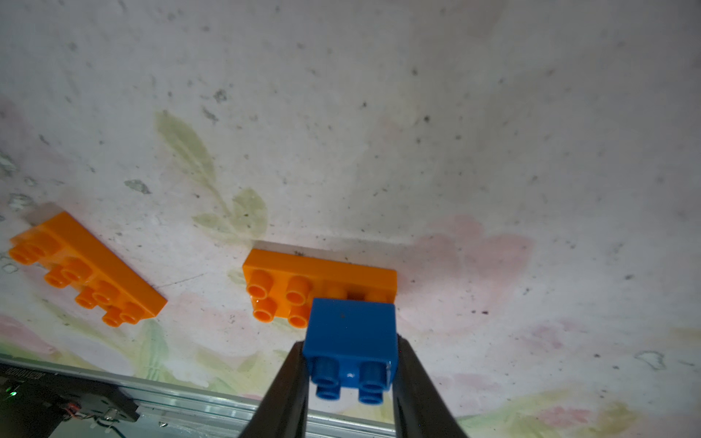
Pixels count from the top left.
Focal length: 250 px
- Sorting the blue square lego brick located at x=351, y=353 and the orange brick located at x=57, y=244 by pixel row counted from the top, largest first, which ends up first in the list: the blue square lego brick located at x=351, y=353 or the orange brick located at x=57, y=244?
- the blue square lego brick
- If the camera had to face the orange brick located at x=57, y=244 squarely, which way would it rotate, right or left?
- left
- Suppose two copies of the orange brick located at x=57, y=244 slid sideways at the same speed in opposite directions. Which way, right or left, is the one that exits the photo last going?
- right
